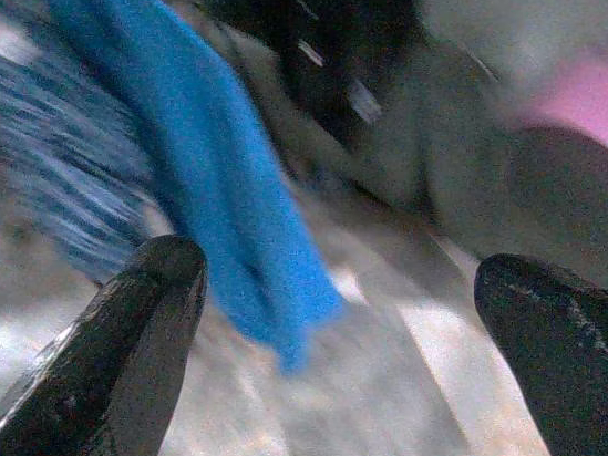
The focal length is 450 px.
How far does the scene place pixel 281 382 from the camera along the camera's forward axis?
2.907 ft

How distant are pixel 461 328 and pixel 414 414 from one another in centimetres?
20.6

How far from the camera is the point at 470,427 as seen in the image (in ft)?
2.53

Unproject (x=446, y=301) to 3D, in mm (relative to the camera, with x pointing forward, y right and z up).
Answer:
(947, 307, -159)

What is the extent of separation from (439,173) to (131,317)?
3.041 ft

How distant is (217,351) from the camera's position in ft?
3.17

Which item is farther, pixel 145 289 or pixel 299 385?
pixel 299 385

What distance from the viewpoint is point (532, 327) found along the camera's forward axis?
7.9 centimetres

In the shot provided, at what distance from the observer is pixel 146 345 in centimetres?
6.6

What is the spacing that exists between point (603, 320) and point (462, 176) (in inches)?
33.87

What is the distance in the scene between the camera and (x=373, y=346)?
90.4cm

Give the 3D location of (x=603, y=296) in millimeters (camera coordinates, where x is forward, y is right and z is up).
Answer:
(66, 46, -10)

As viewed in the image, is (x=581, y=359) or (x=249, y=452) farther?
(x=249, y=452)

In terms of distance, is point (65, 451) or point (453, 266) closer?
point (65, 451)

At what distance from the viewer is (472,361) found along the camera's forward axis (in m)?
0.85

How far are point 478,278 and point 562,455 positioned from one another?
1.54 inches

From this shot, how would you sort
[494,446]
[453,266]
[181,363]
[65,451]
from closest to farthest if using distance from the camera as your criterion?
[65,451] → [181,363] → [494,446] → [453,266]

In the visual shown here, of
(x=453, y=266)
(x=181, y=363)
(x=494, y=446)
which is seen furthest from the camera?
(x=453, y=266)

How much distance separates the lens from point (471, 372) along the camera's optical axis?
2.739ft

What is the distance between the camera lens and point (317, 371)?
0.89 metres

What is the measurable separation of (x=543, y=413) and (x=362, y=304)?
0.92m

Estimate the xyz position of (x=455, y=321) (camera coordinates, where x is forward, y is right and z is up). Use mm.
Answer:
(910, 314, -194)
